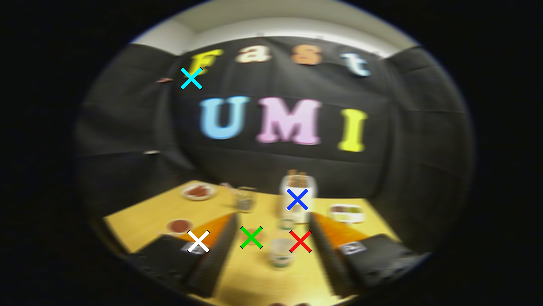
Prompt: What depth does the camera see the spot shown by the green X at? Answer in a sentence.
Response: The range from the camera to the spot shown by the green X is 395 mm.

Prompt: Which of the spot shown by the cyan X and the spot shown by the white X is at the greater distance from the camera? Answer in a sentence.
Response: Between the spot shown by the cyan X and the spot shown by the white X, the more distant from the lens is the spot shown by the cyan X.

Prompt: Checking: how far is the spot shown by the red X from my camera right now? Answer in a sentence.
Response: The scene depth at the spot shown by the red X is 379 mm.

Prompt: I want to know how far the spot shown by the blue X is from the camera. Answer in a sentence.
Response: The camera is separated from the spot shown by the blue X by 465 mm.

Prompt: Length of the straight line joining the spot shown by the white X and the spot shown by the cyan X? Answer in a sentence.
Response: In the real scene, the spot shown by the white X and the spot shown by the cyan X are separated by 1237 mm, point to point.

